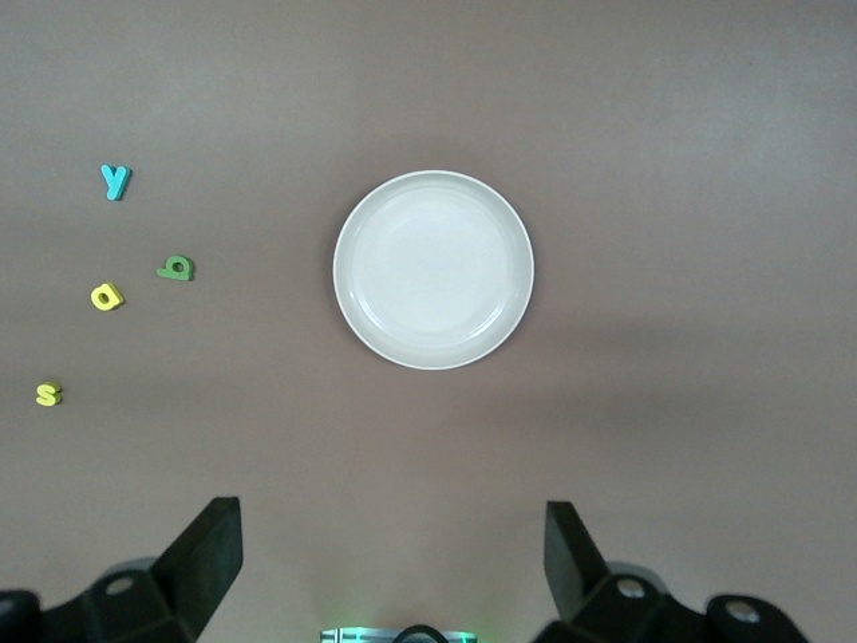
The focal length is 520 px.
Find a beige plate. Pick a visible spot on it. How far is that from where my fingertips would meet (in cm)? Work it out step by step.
Where the fingertips would meet: pixel (397, 512), depth ~ 16.4 cm
Beige plate: pixel (431, 268), depth ~ 52.9 cm
Forward = object depth - fingertip depth = 52.9 - 16.4 = 36.5 cm
Right of the fingertips ~ 1.1 cm
Down from the fingertips ~ -11.6 cm
Straight-line distance = sqrt(forward**2 + right**2 + down**2) = sqrt(36.5**2 + 1.1**2 + (-11.6)**2) = 38.3 cm
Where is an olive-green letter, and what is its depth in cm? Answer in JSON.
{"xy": [176, 268], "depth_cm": 52.9}
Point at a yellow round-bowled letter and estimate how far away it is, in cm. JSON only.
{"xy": [106, 296], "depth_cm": 53.2}
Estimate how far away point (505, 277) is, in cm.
52.8
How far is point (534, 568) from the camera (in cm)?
62.5
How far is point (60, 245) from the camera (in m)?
0.521
